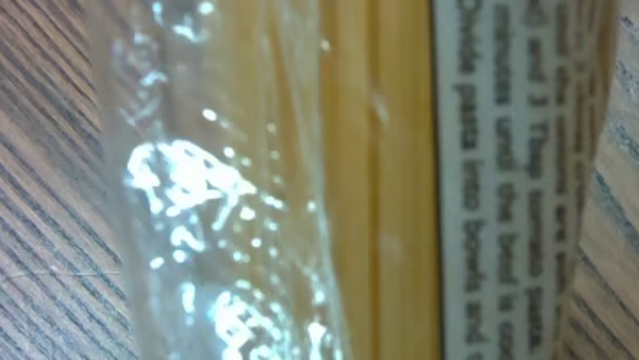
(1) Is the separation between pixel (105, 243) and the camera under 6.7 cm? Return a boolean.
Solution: False
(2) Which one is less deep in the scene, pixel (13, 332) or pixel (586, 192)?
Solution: Pixel (586, 192).
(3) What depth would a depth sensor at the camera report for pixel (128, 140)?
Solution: Around 11.5 cm.
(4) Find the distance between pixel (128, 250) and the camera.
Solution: Around 11.9 cm.
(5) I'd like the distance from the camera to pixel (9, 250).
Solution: Around 12.4 cm.
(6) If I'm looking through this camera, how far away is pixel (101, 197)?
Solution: Around 11.9 cm.
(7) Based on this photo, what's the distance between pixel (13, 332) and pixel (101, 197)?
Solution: Around 3.5 cm.
